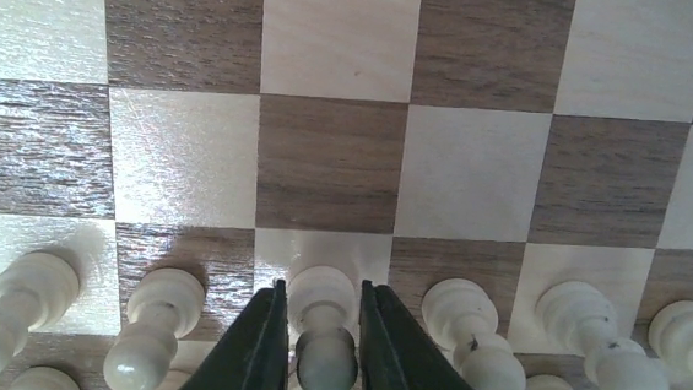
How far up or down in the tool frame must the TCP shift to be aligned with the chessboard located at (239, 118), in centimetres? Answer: The up/down move of the end effector in its own frame that lines it up with the chessboard located at (239, 118) is 3.3 centimetres up.
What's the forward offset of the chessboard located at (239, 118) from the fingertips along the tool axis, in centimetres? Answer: 2.0 centimetres.
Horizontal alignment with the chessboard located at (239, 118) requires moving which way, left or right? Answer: Left, as far as I can tell.
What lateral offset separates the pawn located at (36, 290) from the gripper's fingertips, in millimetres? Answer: 59 millimetres to the left to line up with the pawn located at (36, 290).
